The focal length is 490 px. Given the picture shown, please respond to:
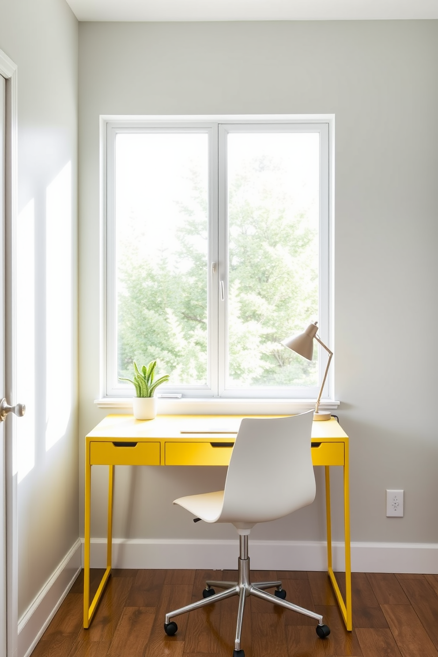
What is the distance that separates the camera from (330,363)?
2.58 metres

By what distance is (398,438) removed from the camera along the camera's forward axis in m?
2.50

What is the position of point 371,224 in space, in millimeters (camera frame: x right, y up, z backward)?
(780, 528, -2486)

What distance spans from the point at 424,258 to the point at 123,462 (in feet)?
5.80

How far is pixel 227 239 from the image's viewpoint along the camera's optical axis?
262 cm

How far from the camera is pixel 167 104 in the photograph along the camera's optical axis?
2502mm

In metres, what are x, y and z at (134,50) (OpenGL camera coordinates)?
(-0.43, 1.42, -2.50)

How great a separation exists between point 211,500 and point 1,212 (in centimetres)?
141

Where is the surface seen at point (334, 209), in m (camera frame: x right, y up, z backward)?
(0.59, 0.61, -2.52)

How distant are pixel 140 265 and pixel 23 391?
3.35ft

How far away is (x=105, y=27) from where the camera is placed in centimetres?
250

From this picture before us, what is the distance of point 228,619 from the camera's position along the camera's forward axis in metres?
2.08

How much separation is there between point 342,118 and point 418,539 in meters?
2.19

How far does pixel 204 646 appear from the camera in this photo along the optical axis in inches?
75.2

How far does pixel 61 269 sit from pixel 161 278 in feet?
1.83

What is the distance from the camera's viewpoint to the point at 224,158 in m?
2.61

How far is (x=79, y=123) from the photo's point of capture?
252 centimetres

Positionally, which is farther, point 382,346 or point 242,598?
point 382,346

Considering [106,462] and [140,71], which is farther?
[140,71]

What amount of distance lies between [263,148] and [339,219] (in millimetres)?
573

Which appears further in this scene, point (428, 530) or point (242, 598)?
point (428, 530)
